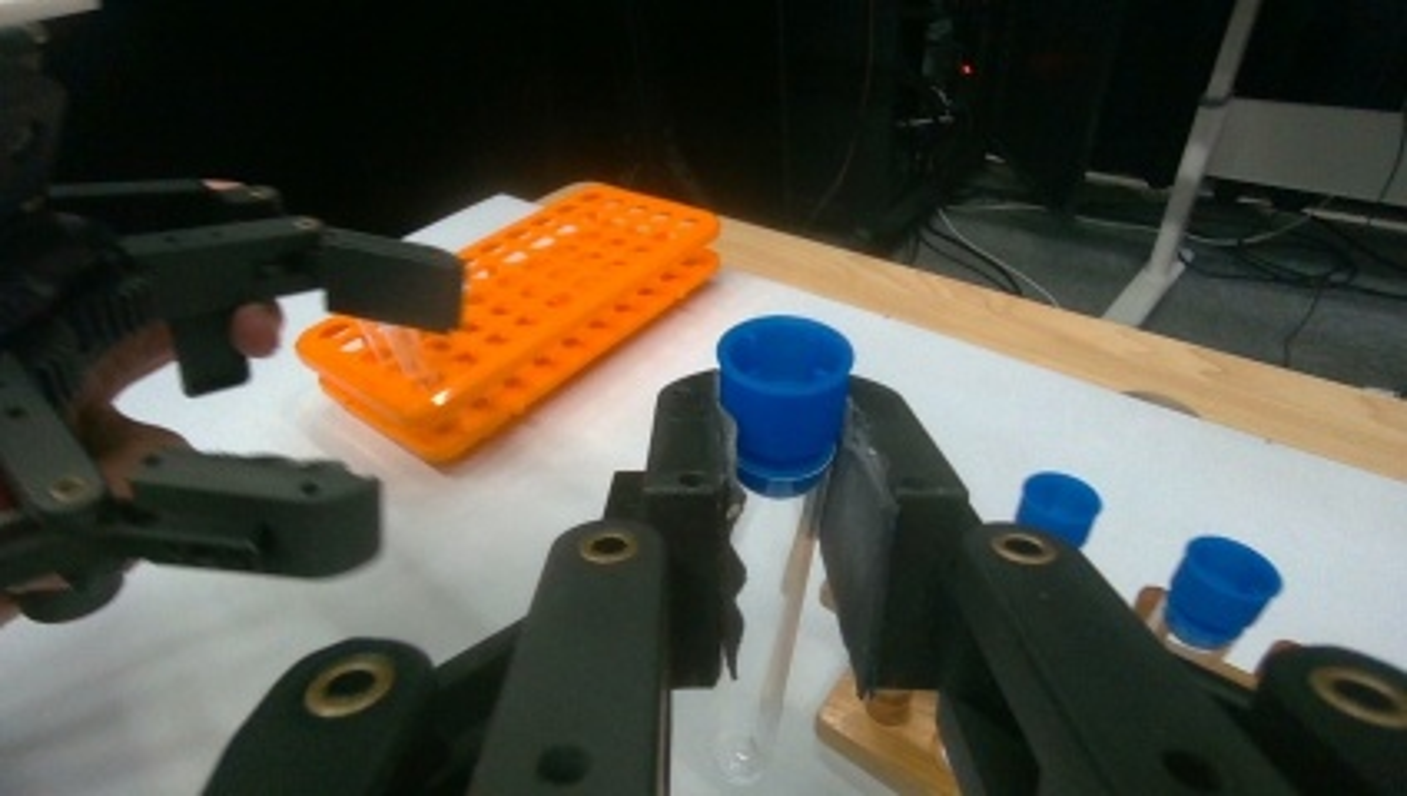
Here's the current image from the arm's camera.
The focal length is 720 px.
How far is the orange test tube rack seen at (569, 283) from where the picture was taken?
Roughly 419mm.
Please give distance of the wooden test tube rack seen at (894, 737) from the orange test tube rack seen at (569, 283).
Roughly 293mm.
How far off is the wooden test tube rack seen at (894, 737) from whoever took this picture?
Roughly 228mm.
